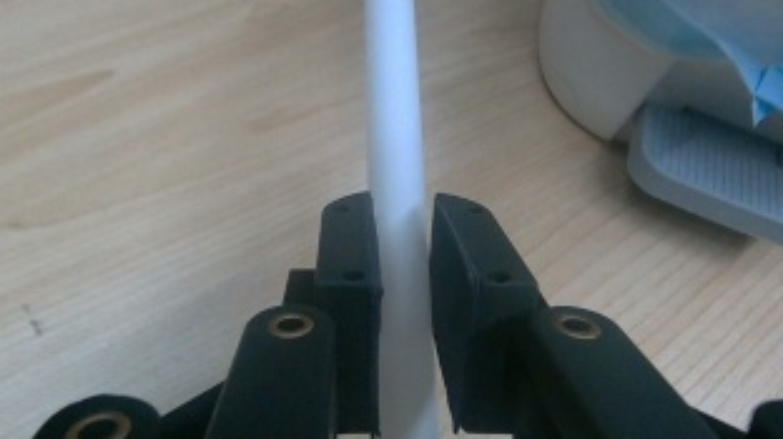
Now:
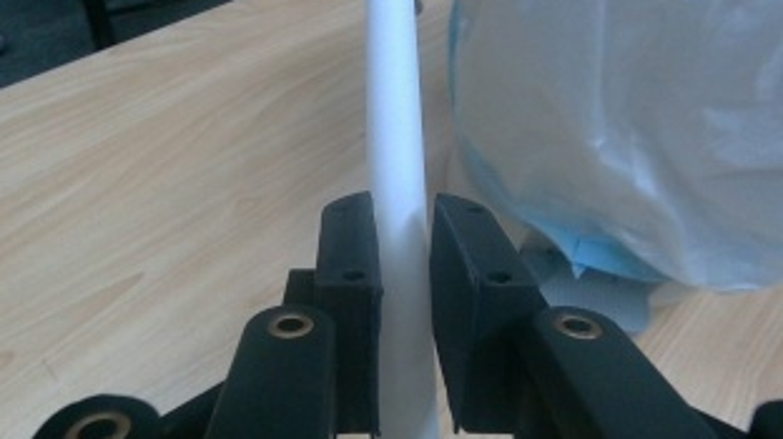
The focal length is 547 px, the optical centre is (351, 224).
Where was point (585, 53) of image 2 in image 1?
out of view
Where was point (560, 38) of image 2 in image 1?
out of view
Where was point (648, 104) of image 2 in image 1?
out of view
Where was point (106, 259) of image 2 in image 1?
[68, 47]
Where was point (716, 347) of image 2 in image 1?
out of view
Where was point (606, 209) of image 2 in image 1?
out of view
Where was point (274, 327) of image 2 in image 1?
on the gripper
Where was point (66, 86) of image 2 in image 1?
out of view
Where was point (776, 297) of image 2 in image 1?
out of view
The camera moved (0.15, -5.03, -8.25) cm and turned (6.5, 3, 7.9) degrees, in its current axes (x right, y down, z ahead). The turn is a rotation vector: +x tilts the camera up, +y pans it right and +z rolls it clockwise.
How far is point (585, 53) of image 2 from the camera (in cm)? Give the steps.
Same point in image 1: out of view, so can't triangulate
Depth ≈ 17.9 cm
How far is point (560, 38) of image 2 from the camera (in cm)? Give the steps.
Same point in image 1: out of view, so can't triangulate
Depth ≈ 18.0 cm
